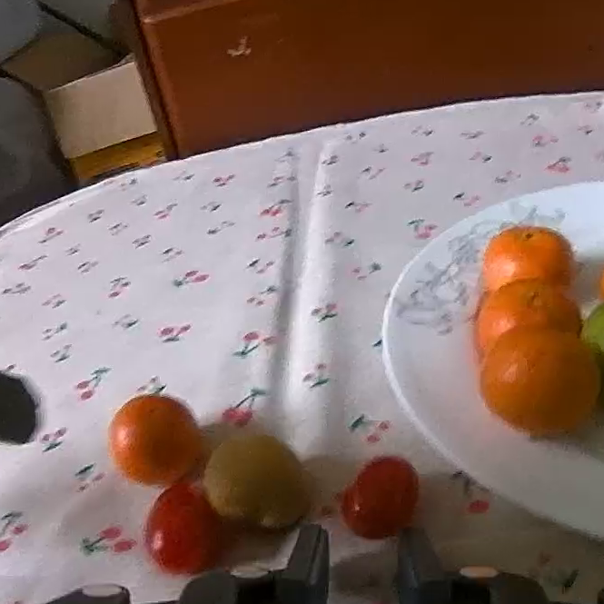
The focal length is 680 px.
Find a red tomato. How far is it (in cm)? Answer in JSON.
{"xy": [381, 500], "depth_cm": 16.6}
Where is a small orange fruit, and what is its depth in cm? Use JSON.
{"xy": [538, 377], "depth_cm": 16.6}
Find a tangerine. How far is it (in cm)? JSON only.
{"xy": [153, 439], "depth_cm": 19.6}
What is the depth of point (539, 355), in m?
0.17
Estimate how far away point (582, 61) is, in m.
0.39
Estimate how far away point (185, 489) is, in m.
0.18
